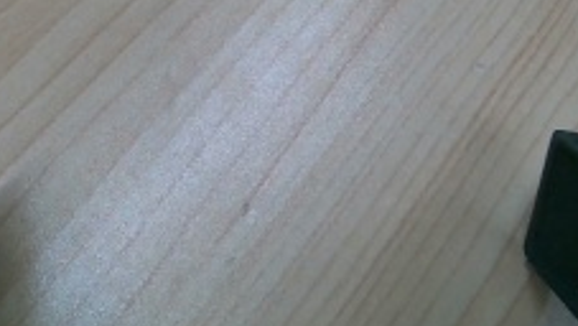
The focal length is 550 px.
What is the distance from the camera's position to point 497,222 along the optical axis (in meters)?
0.107

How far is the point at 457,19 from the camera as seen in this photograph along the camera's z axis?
0.123m

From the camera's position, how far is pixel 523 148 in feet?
0.372

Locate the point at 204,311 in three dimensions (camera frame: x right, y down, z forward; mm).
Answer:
(-15, 26, 94)

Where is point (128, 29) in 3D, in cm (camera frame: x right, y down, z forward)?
(-3.3, -2.8, 11.2)

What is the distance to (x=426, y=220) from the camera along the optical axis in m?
0.106

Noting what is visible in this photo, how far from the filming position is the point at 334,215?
103 millimetres

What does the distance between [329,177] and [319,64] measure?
0.024 metres

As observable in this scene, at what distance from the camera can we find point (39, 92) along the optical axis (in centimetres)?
10.4

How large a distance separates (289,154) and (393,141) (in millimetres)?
21

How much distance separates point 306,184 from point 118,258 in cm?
3.7

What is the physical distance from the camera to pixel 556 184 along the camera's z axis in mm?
87

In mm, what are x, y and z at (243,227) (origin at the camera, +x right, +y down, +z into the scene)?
(-9, 12, 100)

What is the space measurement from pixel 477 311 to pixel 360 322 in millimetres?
21

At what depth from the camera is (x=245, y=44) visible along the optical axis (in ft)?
0.373

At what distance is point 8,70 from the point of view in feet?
0.344

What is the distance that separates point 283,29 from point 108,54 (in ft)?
0.121

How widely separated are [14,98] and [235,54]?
4.5cm
